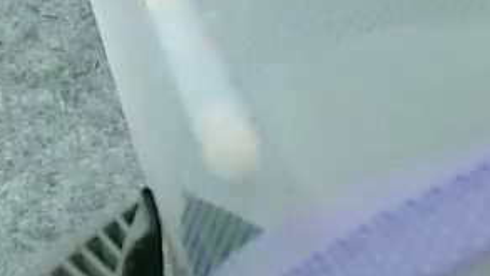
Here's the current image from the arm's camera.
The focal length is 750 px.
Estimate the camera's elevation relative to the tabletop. 26.2 centimeters.
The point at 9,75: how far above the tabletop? 0.0 centimeters.
